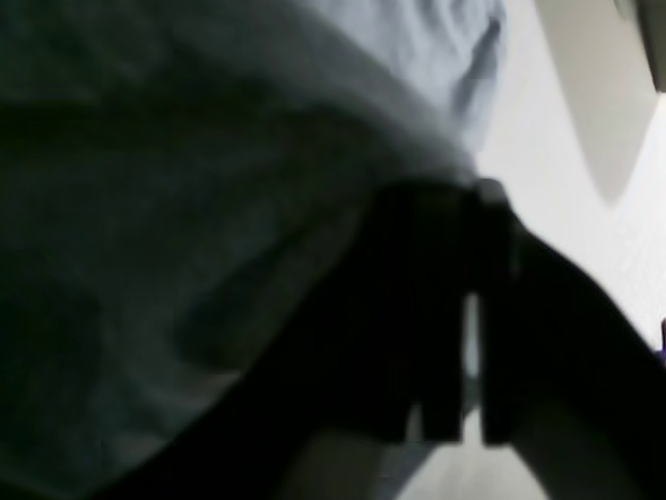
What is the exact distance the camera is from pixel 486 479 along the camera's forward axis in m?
0.389

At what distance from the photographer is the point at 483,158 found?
1.215 ft

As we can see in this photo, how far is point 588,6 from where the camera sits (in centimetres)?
47.8

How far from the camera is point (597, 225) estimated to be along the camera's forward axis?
0.515 m

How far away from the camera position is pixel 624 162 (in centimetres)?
56.3

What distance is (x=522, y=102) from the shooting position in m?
0.404

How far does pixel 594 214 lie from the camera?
509 millimetres

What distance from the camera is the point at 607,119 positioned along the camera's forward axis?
1.711 feet

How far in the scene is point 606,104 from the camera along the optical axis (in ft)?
1.706
